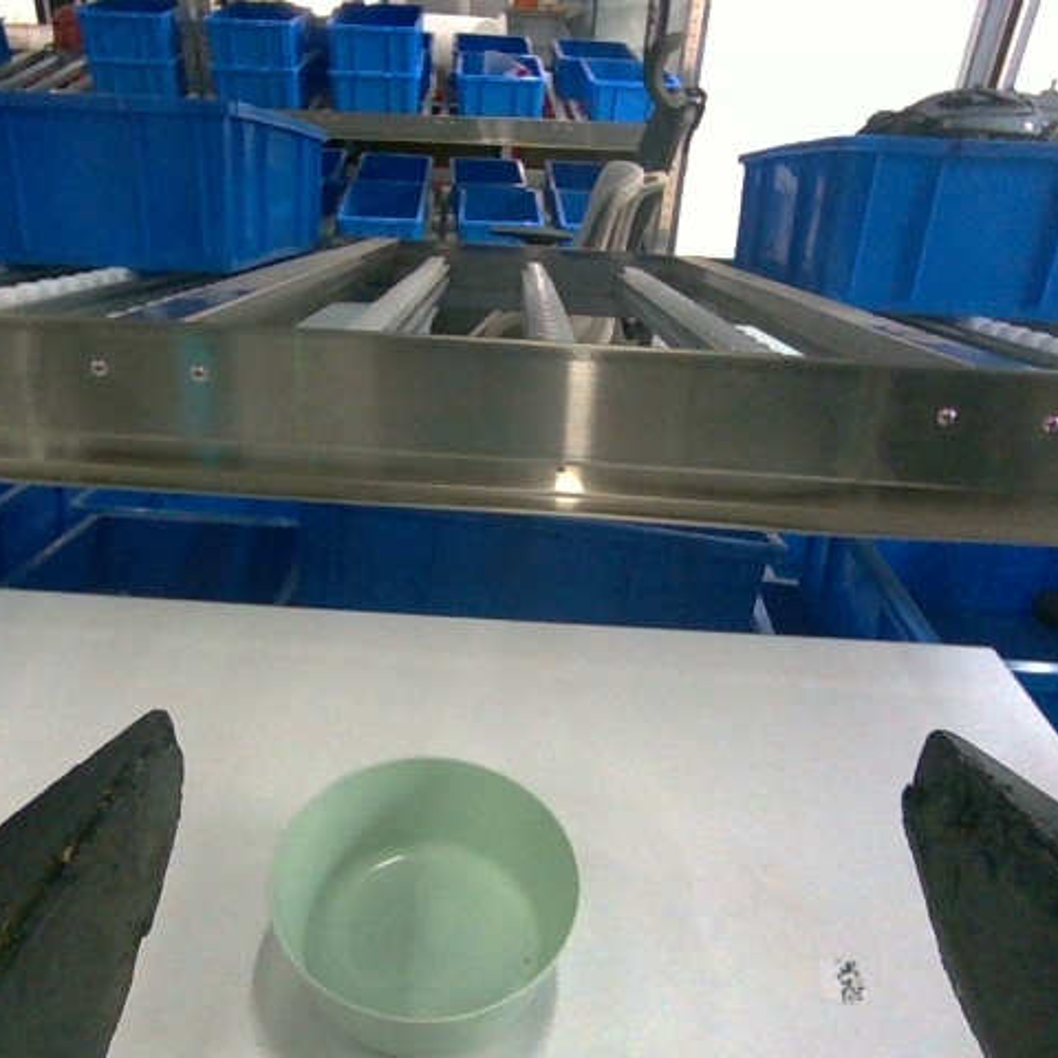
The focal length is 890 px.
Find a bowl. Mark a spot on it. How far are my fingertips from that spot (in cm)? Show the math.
Where the fingertips would meet: pixel (547, 751), depth ≈ 10.1 cm
Bowl: pixel (428, 900), depth ≈ 38.5 cm
Forward = object depth − fingertip depth = 38.5 − 10.1 = 28.4 cm
Right of the fingertips ≈ -2.7 cm
Down from the fingertips ≈ 12.9 cm
Distance = √(forward² + right² + down²) = √(28.4² + (-2.7)² + 12.9²) = 31.3 cm
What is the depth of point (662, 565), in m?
0.873
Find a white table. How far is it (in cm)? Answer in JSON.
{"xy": [737, 728], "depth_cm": 49.6}
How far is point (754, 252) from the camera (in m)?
1.130
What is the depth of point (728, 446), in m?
0.496
